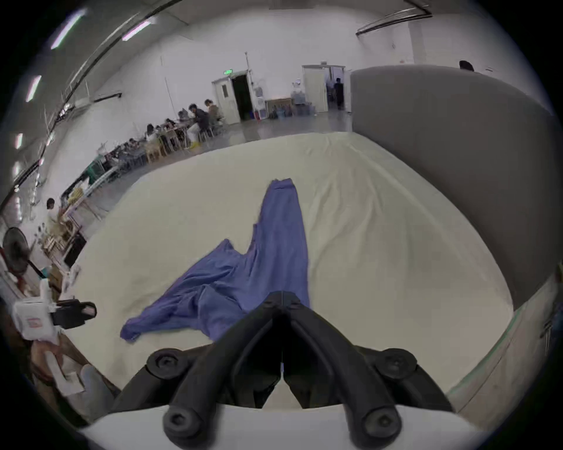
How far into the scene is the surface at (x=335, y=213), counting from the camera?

The depth is 18.4 inches.

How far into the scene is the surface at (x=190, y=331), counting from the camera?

The depth is 10.6 inches.

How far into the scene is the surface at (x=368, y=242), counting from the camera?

The depth is 14.8 inches.

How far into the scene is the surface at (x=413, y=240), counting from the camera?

The depth is 13.8 inches.

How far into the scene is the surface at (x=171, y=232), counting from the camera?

The depth is 19.9 inches.

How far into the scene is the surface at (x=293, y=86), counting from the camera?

The depth is 202.0 inches.

